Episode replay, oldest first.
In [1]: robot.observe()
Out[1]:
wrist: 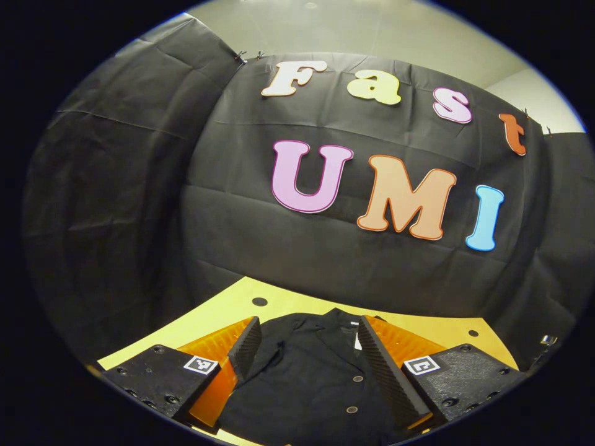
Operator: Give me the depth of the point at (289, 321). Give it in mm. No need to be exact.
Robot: Approximately 472 millimeters.
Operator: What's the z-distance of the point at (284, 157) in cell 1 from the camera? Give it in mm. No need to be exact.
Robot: About 724 millimeters from the camera.
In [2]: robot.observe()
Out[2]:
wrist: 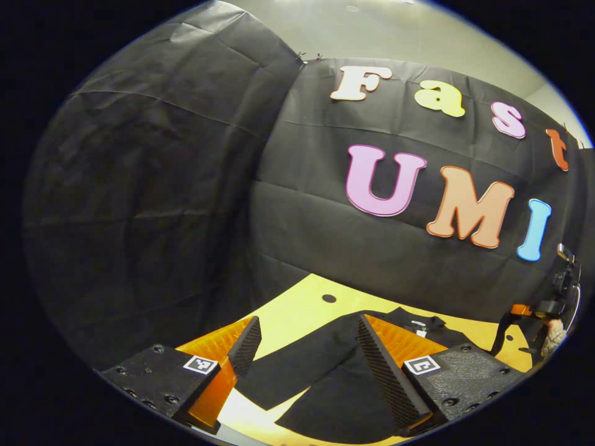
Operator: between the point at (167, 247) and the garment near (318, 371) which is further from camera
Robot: the point at (167, 247)
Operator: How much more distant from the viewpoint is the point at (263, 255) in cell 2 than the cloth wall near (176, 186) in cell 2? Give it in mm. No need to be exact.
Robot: 397 millimeters more distance.
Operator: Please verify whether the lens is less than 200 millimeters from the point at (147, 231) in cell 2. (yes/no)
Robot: No.
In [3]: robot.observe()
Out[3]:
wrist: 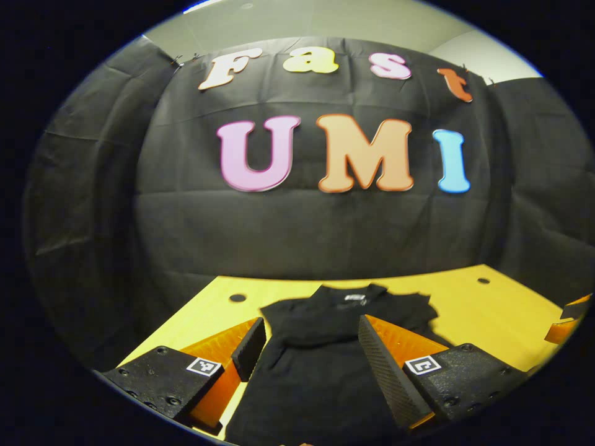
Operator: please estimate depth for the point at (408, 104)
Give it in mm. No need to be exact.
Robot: Somewhere near 549 millimeters.
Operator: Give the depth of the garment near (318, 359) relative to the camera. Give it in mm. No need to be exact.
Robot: Its depth is about 251 millimeters.
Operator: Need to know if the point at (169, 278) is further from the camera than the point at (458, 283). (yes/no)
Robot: Yes.
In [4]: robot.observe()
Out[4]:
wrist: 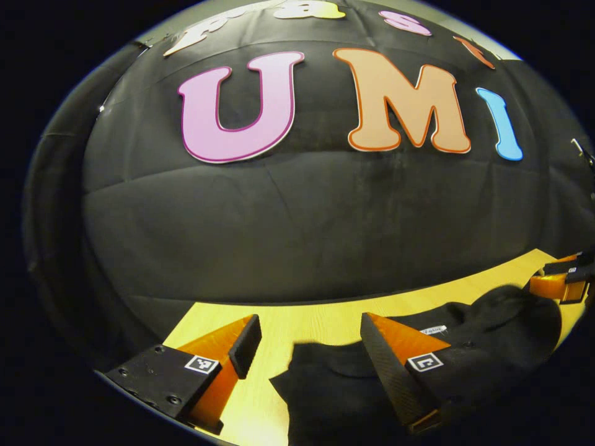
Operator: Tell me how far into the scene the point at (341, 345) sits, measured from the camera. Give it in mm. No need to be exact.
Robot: Around 245 millimeters.
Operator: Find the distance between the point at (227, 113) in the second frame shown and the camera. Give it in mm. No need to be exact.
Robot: Its depth is about 600 millimeters.
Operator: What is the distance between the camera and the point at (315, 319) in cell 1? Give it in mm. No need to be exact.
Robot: About 508 millimeters from the camera.
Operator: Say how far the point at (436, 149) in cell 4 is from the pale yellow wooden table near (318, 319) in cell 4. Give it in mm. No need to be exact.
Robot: Roughly 473 millimeters.
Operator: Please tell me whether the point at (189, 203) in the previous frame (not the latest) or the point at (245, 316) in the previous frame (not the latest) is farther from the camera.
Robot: It would be the point at (189, 203) in the previous frame (not the latest).
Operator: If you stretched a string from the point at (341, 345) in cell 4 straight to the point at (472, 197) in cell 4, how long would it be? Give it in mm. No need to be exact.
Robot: approx 498 millimeters
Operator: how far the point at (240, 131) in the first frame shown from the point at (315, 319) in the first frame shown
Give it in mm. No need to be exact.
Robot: They're about 877 millimeters apart.
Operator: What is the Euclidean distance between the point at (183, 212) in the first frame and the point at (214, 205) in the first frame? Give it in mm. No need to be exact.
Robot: roughly 179 millimeters
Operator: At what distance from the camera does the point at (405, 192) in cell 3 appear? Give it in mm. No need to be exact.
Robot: 614 millimeters, roughly.
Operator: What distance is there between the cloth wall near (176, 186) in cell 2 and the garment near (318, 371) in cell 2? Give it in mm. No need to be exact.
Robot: I'd say 678 millimeters.
